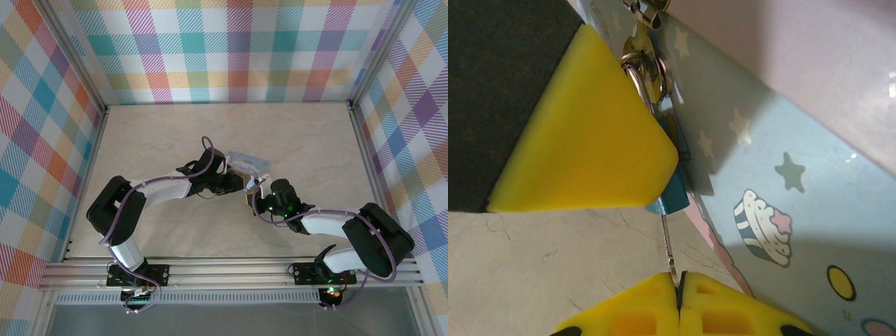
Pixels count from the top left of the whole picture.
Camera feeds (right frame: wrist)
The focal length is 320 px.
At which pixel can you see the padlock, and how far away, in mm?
(672, 194), 82 mm

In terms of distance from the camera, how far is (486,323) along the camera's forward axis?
0.183 meters

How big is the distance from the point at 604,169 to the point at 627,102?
0.54 inches

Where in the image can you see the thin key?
(669, 248)

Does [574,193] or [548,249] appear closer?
[574,193]

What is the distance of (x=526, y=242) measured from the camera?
0.201 metres

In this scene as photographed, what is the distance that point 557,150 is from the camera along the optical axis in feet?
0.180

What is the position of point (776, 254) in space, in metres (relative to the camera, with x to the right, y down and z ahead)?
(0.021, 0.017, 0.063)

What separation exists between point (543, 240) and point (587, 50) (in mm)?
170

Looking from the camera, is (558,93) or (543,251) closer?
(558,93)

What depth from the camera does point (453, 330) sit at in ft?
0.619

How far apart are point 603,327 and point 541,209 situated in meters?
0.028

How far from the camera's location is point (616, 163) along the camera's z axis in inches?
2.56

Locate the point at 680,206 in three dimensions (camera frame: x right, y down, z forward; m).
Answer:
(0.002, 0.010, 0.083)

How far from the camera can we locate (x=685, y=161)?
0.085m

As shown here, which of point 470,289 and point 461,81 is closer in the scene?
point 461,81

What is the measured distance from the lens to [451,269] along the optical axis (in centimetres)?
21.4

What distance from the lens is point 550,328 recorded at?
0.545ft

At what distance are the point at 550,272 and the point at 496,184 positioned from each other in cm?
14.8
